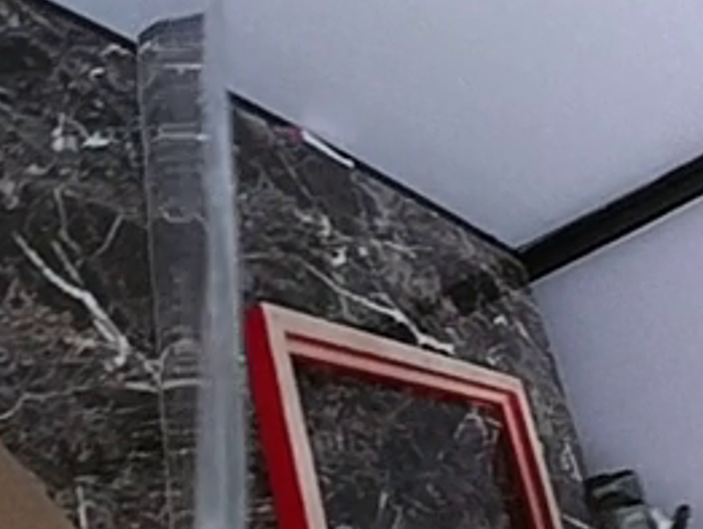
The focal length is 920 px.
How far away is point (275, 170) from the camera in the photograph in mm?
638

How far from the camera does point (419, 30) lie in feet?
2.174

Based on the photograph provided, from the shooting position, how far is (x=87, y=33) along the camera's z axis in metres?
0.533

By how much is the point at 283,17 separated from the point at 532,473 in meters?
0.414

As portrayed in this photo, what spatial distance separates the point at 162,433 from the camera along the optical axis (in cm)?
43.5

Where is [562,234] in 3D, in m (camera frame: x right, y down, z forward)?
(0.237, -0.034, 1.019)

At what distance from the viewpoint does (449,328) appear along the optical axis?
754 mm

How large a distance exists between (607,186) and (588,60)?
240 mm

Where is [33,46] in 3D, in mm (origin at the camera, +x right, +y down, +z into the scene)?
(-175, -124, 484)

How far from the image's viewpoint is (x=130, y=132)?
52.3cm

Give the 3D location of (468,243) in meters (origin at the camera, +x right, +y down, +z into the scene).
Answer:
(0.111, -0.021, 0.873)

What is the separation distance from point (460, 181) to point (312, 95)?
227mm

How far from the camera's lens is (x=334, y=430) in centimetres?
55.3

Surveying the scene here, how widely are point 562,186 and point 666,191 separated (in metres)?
0.130

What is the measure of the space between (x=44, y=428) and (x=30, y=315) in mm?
55

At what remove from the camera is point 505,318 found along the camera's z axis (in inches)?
34.03

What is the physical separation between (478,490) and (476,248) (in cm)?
28.0

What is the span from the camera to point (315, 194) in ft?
2.191
